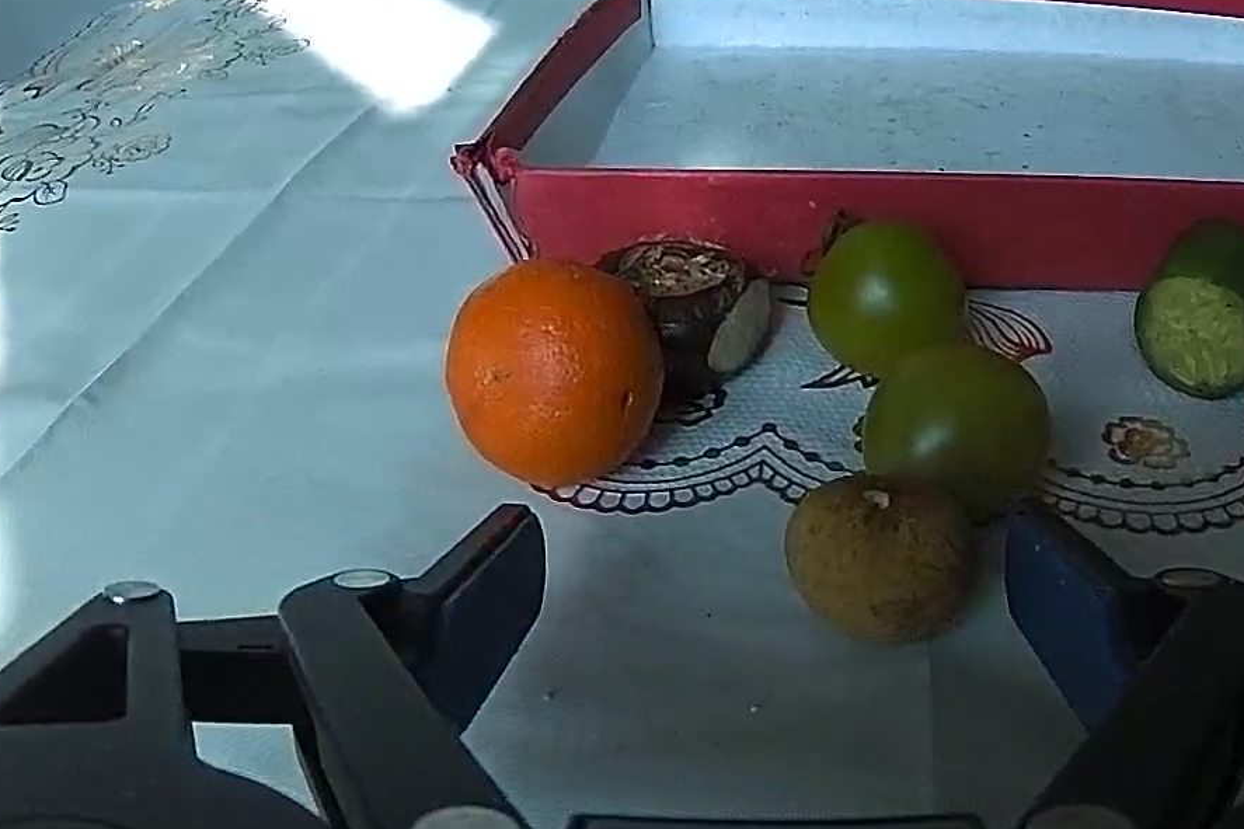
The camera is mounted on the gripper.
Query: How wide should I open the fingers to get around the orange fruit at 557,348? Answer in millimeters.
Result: About 41 mm across.
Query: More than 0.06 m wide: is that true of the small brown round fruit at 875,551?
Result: No.
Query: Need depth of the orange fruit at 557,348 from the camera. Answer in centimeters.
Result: About 18.4 cm from the camera.
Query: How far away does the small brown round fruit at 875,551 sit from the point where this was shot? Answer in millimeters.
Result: Around 156 mm.
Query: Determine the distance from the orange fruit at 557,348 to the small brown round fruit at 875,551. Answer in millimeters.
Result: approx 67 mm
